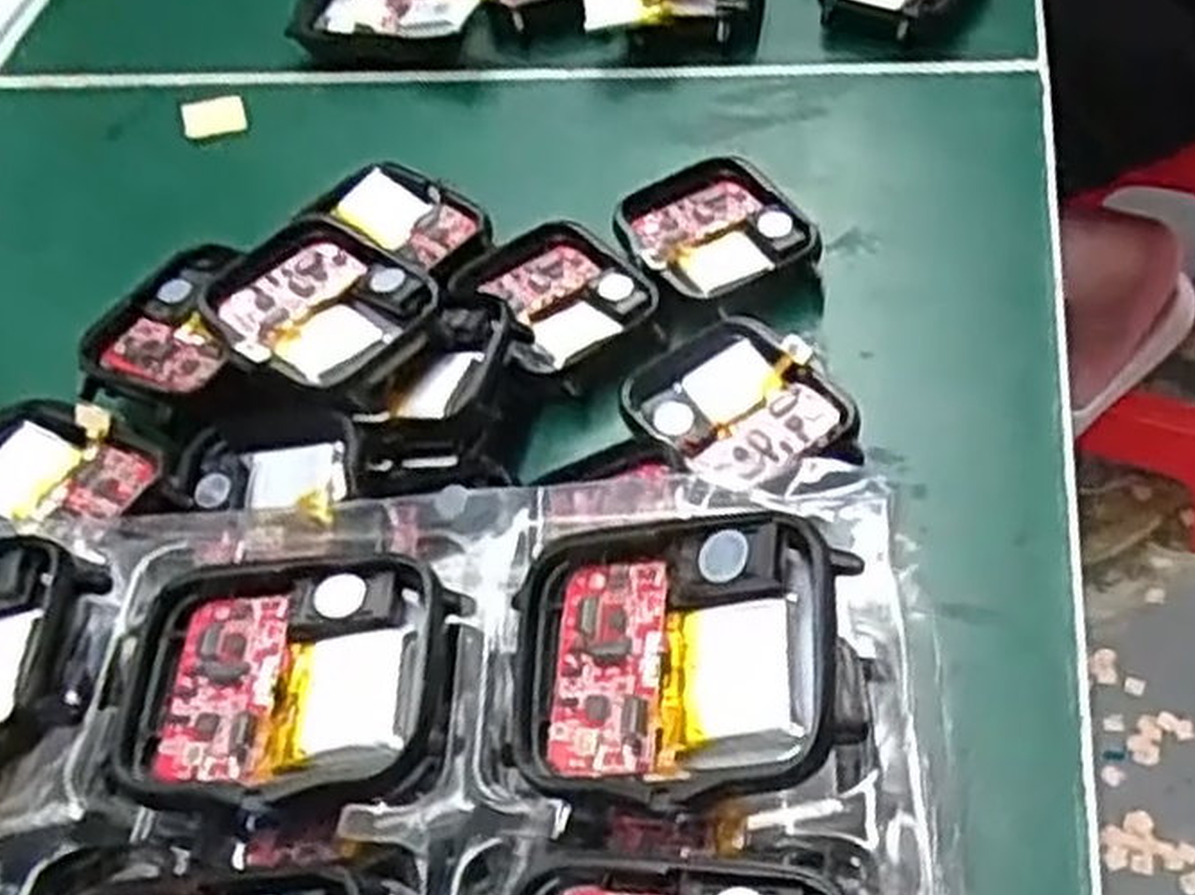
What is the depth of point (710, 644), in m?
0.16
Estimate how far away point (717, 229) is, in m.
0.29
